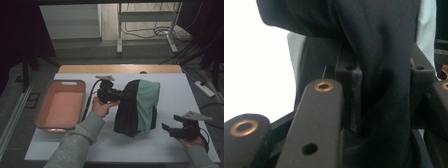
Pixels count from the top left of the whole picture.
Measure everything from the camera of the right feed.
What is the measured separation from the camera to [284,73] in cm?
30.8

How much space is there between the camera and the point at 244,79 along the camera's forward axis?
274 millimetres

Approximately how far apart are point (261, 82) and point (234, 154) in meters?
0.236

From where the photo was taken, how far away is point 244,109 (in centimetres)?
25.1

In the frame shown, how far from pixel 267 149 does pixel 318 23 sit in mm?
59

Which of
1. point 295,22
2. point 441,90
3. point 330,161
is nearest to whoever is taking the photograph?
point 330,161

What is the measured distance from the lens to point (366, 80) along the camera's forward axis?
3.32 inches

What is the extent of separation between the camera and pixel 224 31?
1.015 feet

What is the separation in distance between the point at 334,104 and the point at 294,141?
0.017 metres

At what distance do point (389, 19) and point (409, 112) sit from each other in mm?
39

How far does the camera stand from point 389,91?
0.263ft

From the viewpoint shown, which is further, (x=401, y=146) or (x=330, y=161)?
(x=401, y=146)

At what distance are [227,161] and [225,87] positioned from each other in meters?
0.227

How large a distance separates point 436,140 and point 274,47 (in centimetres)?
29.9

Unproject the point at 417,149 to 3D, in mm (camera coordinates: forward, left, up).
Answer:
(90, -36, -29)

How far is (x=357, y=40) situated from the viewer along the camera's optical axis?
0.083 metres

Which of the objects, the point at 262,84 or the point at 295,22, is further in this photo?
the point at 262,84

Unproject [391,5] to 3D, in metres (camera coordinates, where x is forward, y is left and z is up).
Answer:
(0.085, -0.023, 0.033)

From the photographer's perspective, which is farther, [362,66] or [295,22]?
[295,22]

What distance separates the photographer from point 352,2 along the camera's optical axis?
0.085 metres

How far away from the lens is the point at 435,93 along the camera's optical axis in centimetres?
7.2

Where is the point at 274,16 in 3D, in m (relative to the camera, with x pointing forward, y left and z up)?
(0.111, 0.031, 0.035)

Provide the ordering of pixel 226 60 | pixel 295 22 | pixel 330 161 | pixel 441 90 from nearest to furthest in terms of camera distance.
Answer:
pixel 330 161, pixel 441 90, pixel 295 22, pixel 226 60
